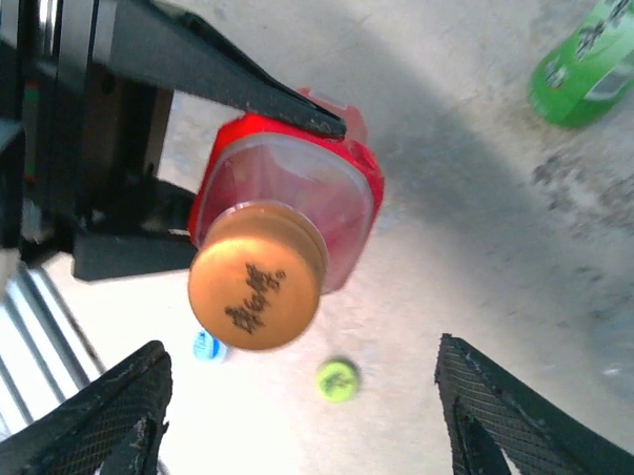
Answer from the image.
If the camera image were flipped horizontally, on which side of the orange cap at pixel column 259, row 265 would the green bottle at pixel column 584, row 78 appear, left or right?
=> Left
If the green bottle at pixel column 584, row 78 is ranked as less distant from the camera than the orange cap at pixel column 259, row 265, is that ranking correct or wrong?
=> Wrong
If a robot misplaced the green bottle at pixel column 584, row 78 onto the orange cap at pixel column 259, row 265's location, which direction in the image fixes it, right or left?
=> Right
If the gripper always grabs whichever remaining object is closest to the camera, would it grab the green bottle at pixel column 584, row 78 earlier than the orange cap at pixel column 259, row 265?
=> No
